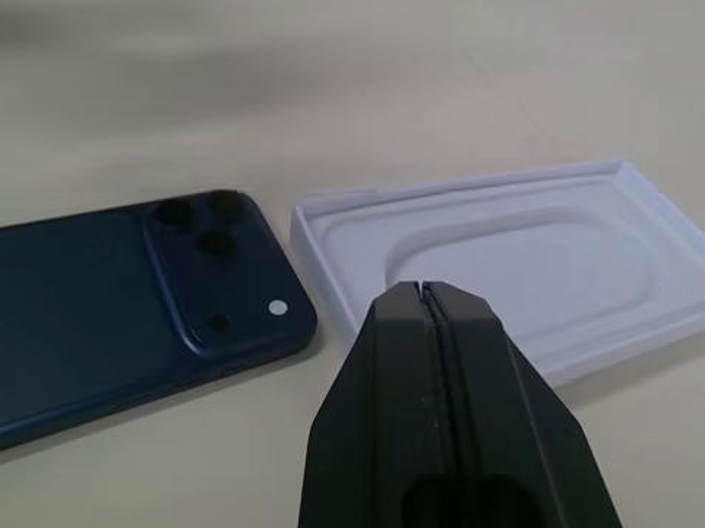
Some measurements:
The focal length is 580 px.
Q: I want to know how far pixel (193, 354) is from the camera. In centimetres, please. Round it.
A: I'd say 18 cm.
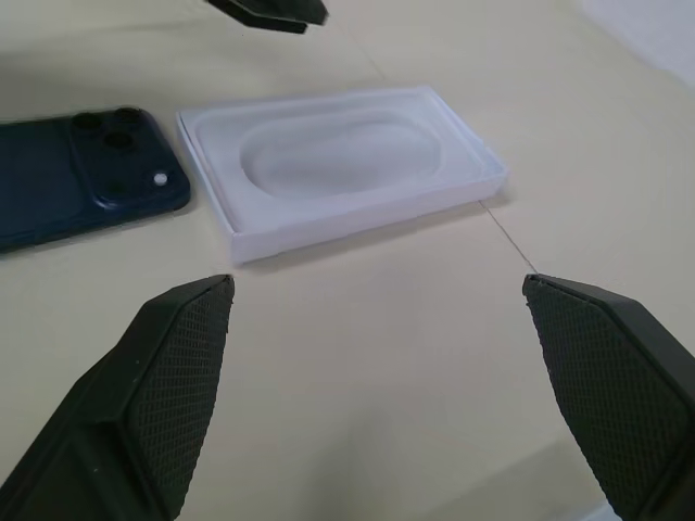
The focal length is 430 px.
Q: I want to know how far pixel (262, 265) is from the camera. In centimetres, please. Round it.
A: I'd say 20 cm.
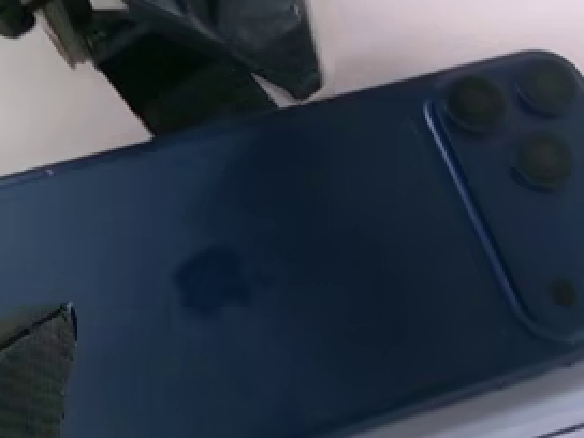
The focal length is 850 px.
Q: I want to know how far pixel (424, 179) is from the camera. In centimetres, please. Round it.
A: I'd say 20 cm.
